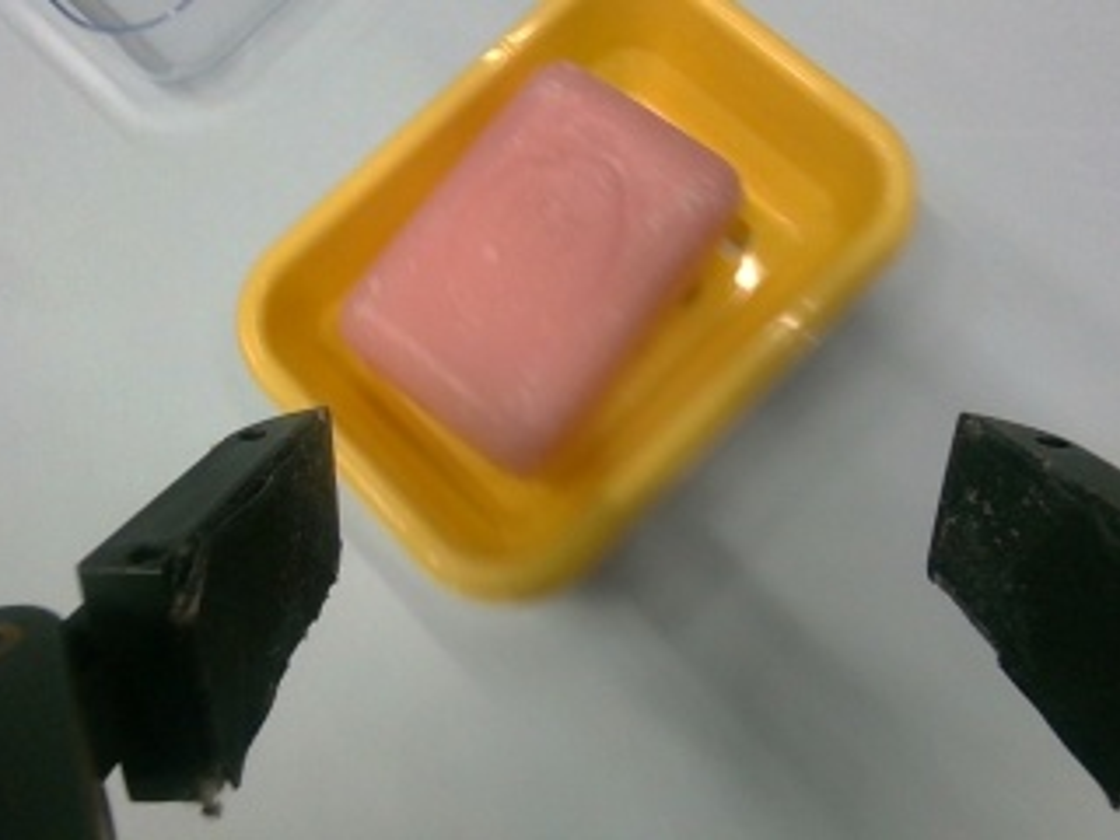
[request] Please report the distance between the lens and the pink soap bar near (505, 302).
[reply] about 14.6cm
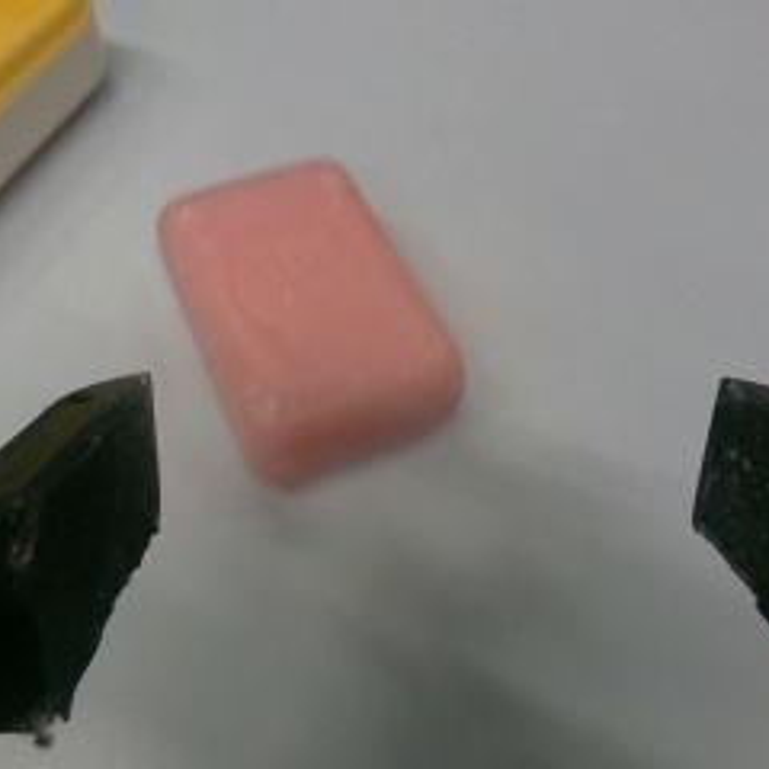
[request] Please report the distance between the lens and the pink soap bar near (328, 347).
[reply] about 15.1cm
